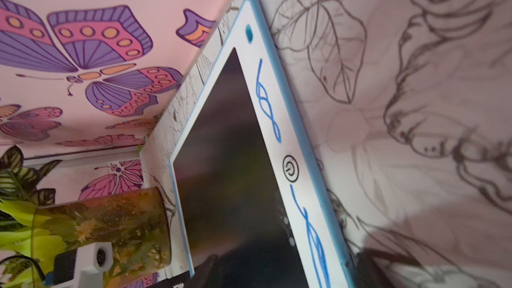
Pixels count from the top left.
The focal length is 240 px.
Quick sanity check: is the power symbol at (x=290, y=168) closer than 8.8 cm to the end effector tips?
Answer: Yes.
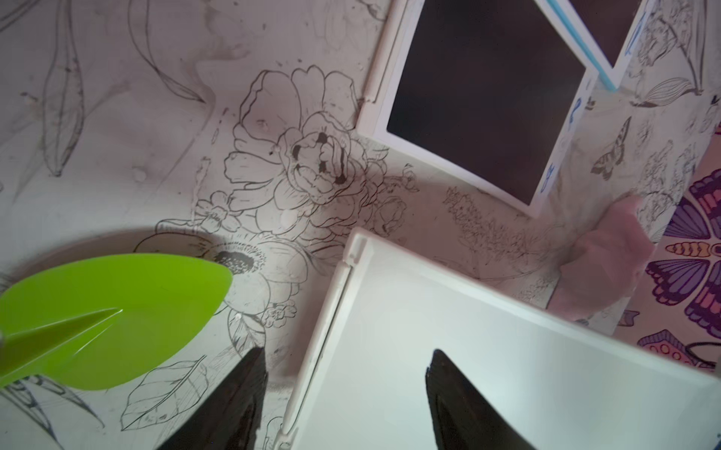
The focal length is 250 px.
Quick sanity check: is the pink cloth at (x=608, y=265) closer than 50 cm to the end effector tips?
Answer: Yes.
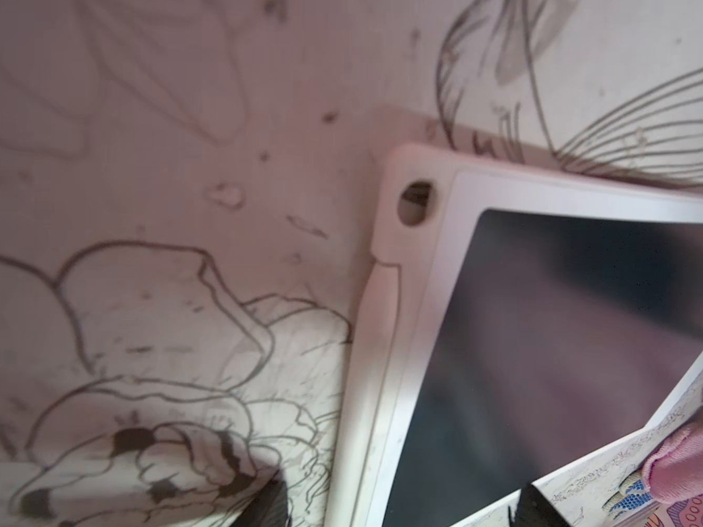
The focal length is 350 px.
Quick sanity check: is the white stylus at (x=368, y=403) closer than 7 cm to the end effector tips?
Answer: Yes.
